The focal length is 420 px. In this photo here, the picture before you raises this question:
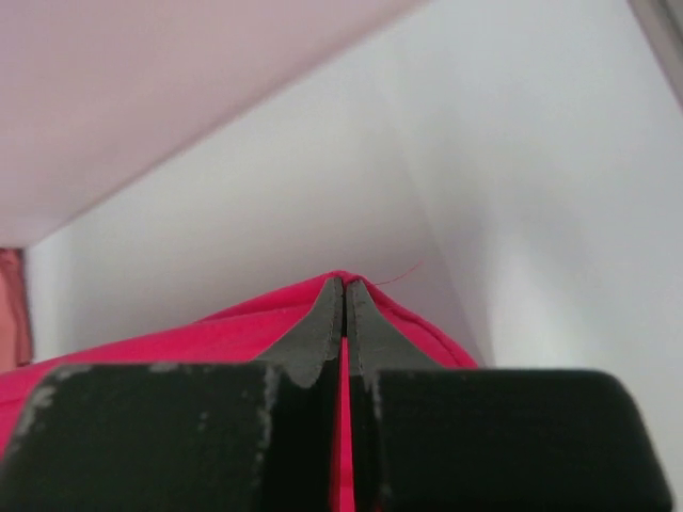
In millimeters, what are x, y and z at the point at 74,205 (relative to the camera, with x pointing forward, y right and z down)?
(512, -346, -63)

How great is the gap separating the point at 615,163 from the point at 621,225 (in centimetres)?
5.0

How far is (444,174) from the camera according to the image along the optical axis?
15.43 inches

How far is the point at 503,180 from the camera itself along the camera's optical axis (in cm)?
36.5

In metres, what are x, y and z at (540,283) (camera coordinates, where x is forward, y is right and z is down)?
(0.342, 0.157, 0.022)

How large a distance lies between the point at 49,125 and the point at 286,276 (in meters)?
0.265

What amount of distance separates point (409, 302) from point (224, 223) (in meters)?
0.254

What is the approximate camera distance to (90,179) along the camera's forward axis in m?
0.472

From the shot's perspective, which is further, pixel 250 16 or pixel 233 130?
pixel 233 130

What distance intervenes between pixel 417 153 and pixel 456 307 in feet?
0.506

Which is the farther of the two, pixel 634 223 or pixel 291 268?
pixel 291 268

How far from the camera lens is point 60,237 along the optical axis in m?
0.587

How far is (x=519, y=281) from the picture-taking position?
0.349 metres

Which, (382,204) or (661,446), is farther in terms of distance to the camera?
(382,204)

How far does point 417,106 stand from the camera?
0.410 meters

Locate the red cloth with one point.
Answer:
(160, 352)

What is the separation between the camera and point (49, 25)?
11.55 inches

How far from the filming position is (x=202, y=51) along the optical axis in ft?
1.146
